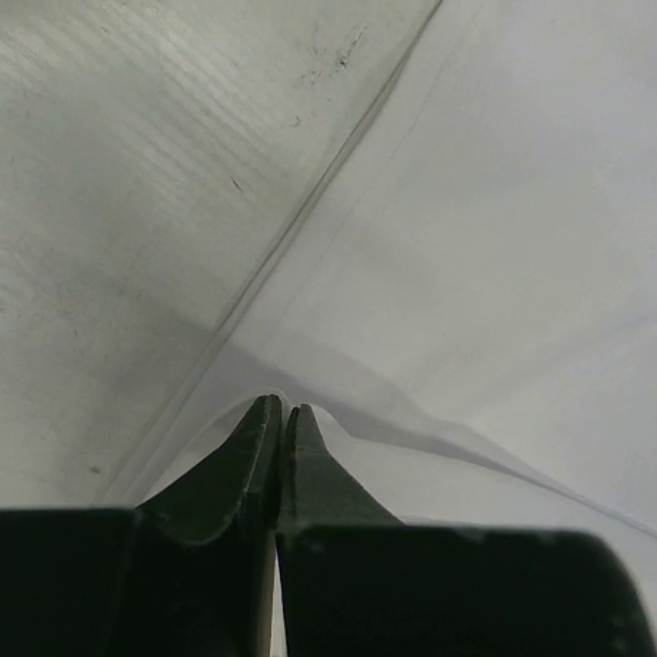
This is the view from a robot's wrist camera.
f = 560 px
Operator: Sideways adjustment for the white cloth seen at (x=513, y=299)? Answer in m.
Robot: 0.083 m to the right
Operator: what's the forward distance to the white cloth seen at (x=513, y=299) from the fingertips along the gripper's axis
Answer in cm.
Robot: 6.7 cm
